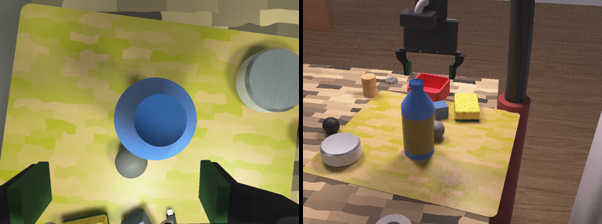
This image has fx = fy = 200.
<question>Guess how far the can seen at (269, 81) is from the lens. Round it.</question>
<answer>26 centimetres</answer>
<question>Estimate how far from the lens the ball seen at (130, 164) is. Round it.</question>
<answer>24 centimetres</answer>
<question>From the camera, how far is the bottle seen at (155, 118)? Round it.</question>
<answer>11 centimetres</answer>
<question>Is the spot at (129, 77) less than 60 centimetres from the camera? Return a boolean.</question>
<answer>True</answer>
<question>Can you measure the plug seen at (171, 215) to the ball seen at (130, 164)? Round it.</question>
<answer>10 centimetres</answer>
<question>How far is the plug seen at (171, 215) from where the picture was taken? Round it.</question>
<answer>28 centimetres</answer>
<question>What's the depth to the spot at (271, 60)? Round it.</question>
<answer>26 centimetres</answer>
